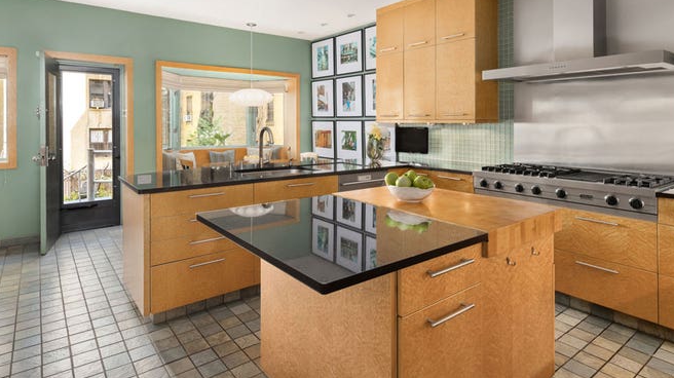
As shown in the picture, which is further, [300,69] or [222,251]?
[300,69]

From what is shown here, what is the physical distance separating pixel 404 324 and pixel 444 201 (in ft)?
3.29

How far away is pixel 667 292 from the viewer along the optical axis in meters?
2.62

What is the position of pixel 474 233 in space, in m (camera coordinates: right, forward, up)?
(0.50, 1.58, -0.16)

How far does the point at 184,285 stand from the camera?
2875 millimetres

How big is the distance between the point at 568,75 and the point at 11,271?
4983mm

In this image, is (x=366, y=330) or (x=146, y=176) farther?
(x=146, y=176)

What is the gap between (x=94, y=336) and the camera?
8.60 feet

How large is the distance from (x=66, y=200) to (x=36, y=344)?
4.01 metres

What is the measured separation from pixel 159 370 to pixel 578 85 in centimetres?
362

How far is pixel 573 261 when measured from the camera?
9.98ft

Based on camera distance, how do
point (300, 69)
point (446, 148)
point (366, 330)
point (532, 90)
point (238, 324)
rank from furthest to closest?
point (300, 69)
point (446, 148)
point (532, 90)
point (238, 324)
point (366, 330)

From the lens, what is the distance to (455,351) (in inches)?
60.8

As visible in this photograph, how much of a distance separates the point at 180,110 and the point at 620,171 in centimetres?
723

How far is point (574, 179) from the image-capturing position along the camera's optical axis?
3.08 m

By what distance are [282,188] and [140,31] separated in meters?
3.32

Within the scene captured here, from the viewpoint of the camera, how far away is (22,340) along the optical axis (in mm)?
2554

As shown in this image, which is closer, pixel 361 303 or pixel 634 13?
pixel 361 303

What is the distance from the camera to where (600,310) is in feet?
9.83

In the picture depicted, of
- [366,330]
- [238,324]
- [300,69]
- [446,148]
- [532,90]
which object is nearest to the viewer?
[366,330]

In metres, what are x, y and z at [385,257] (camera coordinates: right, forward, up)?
(0.15, 1.30, -0.20)

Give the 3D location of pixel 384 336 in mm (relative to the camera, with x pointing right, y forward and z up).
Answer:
(149, 1359, -464)

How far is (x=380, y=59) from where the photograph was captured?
4735 mm
